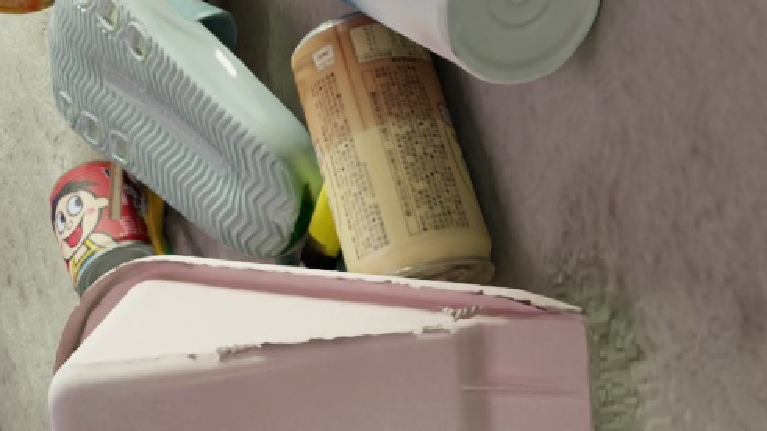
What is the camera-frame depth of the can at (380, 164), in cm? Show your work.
Edge pixels: (354, 14), (427, 278)
Real size parallel to the image plane: about 11.4 cm
Size in pixels = sqrt((427 - 354)^2 + (278 - 14)^2) = 274 px
Focal length: about 1430 px
Distance from the camera = focal length * real size / size in pixels = 1430 * 11.4 / 274 = 59.5 cm
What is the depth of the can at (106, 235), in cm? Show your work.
Edge pixels: (72, 168), (122, 264)
Real size parallel to the image plane: about 7.4 cm
Size in pixels = sqrt((122 - 72)^2 + (264 - 168)^2) = 108 px
Distance from the camera = focal length * real size / size in pixels = 1430 * 7.4 / 108 = 98.0 cm
